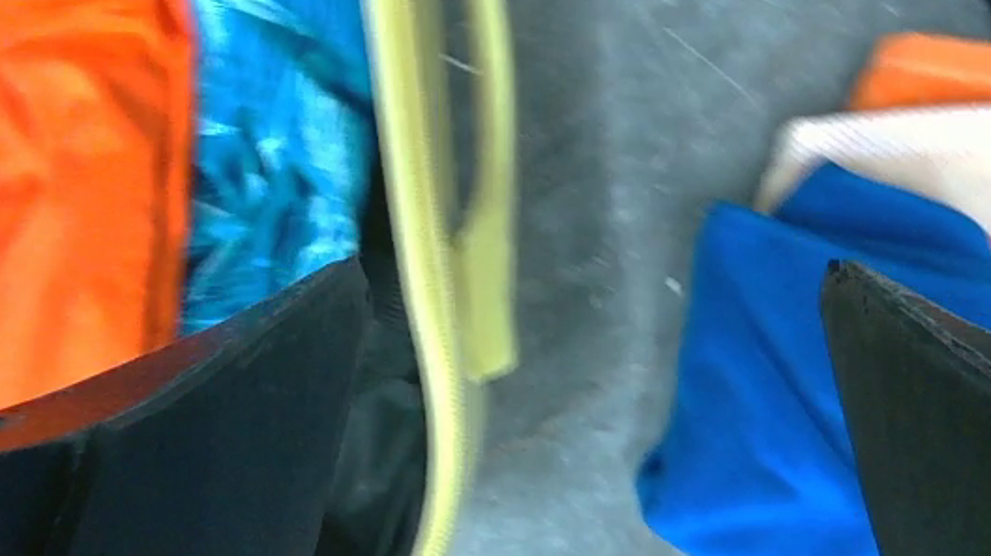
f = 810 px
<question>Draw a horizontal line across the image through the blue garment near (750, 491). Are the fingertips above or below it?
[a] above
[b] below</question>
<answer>[a] above</answer>
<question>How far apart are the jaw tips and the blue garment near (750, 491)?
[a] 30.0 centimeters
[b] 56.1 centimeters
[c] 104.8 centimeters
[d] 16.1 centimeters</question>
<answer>[d] 16.1 centimeters</answer>
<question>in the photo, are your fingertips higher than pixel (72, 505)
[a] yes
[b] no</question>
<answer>[a] yes</answer>
